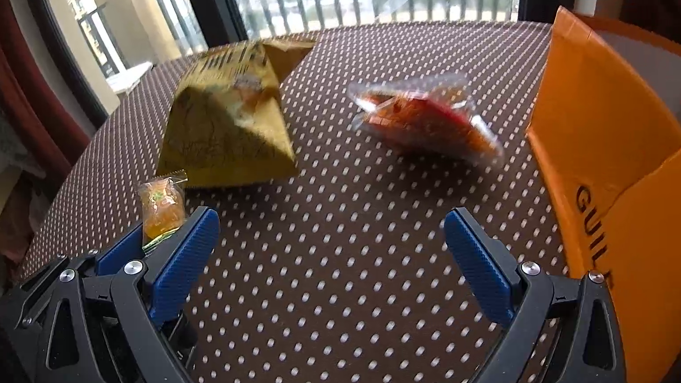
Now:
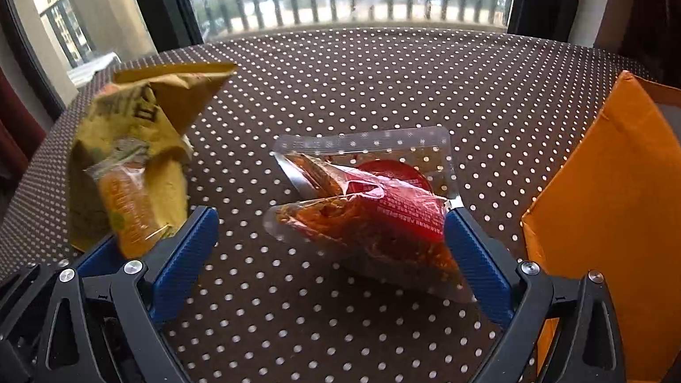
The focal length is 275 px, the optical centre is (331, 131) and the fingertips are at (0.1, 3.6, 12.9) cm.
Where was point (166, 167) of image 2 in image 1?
[269, 101]
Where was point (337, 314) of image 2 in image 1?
[406, 188]
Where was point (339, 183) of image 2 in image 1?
[400, 95]
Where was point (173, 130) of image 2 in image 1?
[275, 75]
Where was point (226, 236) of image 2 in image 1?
[316, 150]
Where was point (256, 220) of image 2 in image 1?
[338, 138]
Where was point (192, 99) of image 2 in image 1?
[287, 60]
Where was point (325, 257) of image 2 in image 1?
[392, 154]
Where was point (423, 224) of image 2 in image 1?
[455, 113]
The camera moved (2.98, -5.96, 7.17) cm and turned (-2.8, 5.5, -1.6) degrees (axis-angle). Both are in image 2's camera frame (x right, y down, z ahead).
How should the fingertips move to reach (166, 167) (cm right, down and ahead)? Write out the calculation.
Match in image 1: (269, 101)
Lens distortion: too large to triangulate
Depth by eye ~ 14.0 cm
Right of the camera ~ -9.7 cm
Down from the camera ~ 2.1 cm
From the fingertips = (right, down, depth) - fingertips = (-9.7, 2.1, 14.0) - (0.1, 3.6, 12.9) = (-9.8, -1.5, 1.1) cm
Would closing now pinch that exact spot? no
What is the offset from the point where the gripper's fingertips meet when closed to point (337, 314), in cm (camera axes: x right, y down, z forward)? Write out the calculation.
Match in image 1: (406, 188)
Lens distortion: too large to triangulate
Depth by eye ~ 11.5 cm
Right of the camera ~ 0.3 cm
Down from the camera ~ 9.1 cm
From the fingertips = (right, down, depth) - fingertips = (0.3, 9.1, 11.5) - (0.1, 3.6, 12.9) = (0.2, 5.5, -1.4) cm
Would closing now pinch that exact spot? no
